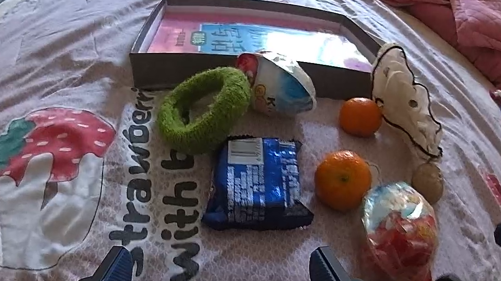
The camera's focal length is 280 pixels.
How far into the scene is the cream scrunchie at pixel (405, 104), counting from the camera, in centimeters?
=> Approximately 18.1 centimeters.
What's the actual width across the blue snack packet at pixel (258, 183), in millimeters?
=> Approximately 52 millimeters.
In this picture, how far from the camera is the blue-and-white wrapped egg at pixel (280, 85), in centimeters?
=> Approximately 18.9 centimeters.
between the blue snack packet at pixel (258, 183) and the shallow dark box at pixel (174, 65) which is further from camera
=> The shallow dark box.
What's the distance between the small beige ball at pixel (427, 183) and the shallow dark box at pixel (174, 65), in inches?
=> Approximately 9.3 inches.
